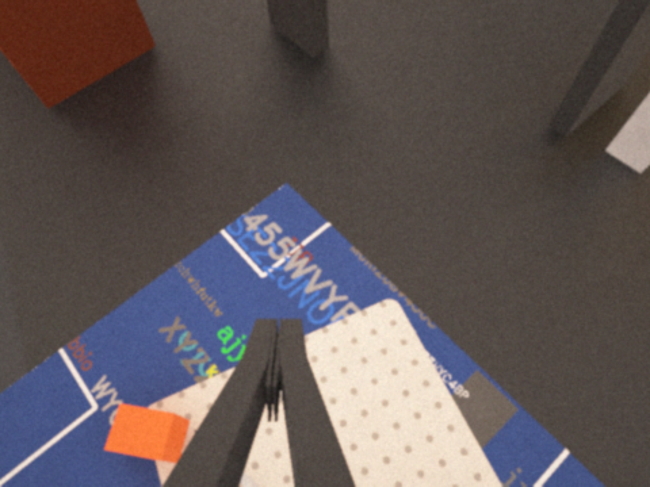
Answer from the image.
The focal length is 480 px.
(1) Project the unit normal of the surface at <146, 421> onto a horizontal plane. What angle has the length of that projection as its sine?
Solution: roughly 0°
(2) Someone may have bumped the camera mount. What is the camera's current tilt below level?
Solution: roughly 62°
